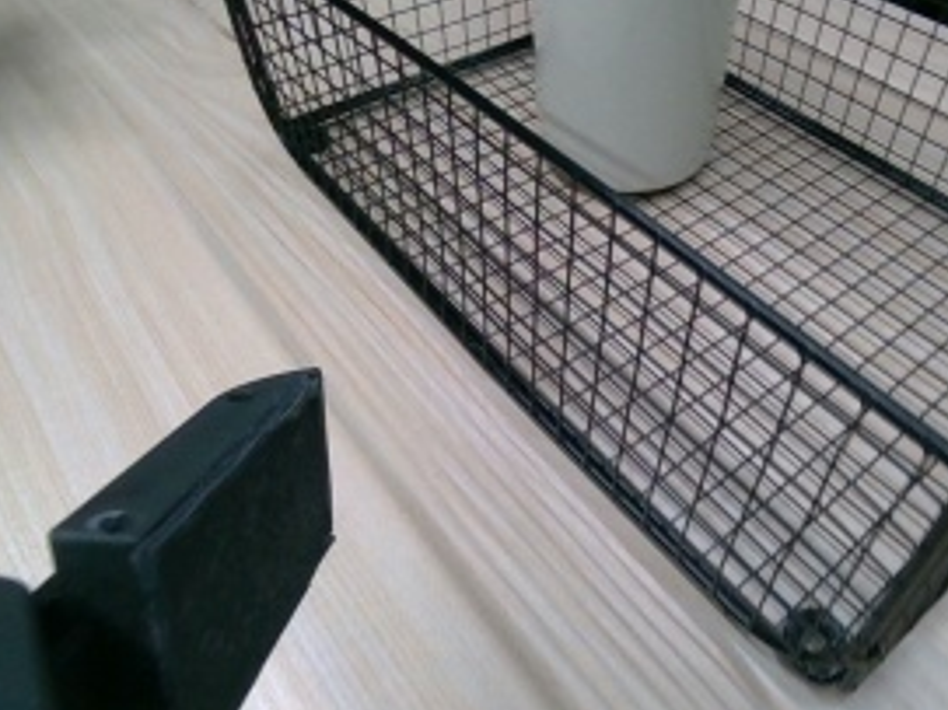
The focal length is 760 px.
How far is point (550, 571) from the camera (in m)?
0.217
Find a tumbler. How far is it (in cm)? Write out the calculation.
Position in the image: (634, 50)
Edge pixels: (536, 61), (725, 61)
Apparent span = 725 − 536 = 189 px
Actual span ≈ 7.3 cm
Distance from the camera = focal length × actual span ÷ apparent span = 760 × 7.3 ÷ 189 = 29.4 cm
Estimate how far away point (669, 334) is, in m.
0.264
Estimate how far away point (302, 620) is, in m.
0.206
